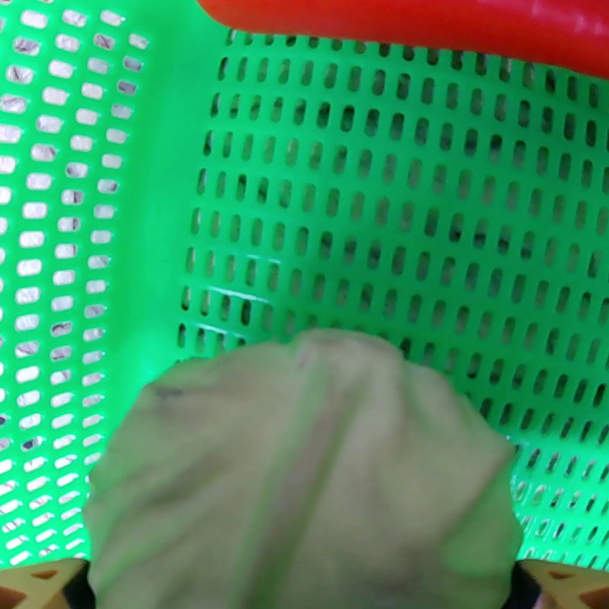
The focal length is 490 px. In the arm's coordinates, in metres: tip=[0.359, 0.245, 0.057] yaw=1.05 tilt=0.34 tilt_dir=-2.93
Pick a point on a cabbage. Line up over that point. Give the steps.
Cabbage: pixel (300, 508)
Going straight down, the gripper lands at: (316, 559)
Error right in the image: about 0.000 m
Error up in the image: about 0.022 m
Image right, in the arm's axes = (cos(yaw), sin(yaw)) = (cos(1.05), sin(1.05)) = (0.498, 0.867)
Image up, in the arm's axes = (-sin(yaw), cos(yaw)) = (-0.867, 0.498)
Move = error right * image right + error up * image up = 0.000 * (0.498, 0.867) + 0.022 * (-0.867, 0.498) = (-0.019, 0.011) m
Goal = tip + move = (0.359, 0.245) + (-0.019, 0.011) = (0.340, 0.256) m
Length of the move = sqrt((-0.019)^2 + 0.011^2) = 0.022 m
Lined up to begin with (within 0.02 m)? 0.022 >= 0.02, so no
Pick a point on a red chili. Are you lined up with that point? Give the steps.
Red chili: pixel (466, 12)
Going straight down, the gripper lands at: (316, 559)
Error right in the image: about 0.029 m
Error up in the image: about 0.112 m
Image right, in the arm's axes = (cos(yaw), sin(yaw)) = (cos(1.05), sin(1.05)) = (0.498, 0.867)
Image up, in the arm's axes = (-sin(yaw), cos(yaw)) = (-0.867, 0.498)
Move = error right * image right + error up * image up = 0.029 * (0.498, 0.867) + 0.112 * (-0.867, 0.498) = (-0.083, 0.081) m
Goal = tip + move = (0.359, 0.245) + (-0.083, 0.081) = (0.276, 0.326) m
Length of the move = sqrt((-0.083)^2 + 0.081^2) = 0.116 m
Lined up (within 0.02 m)? 0.116 >= 0.02, so no
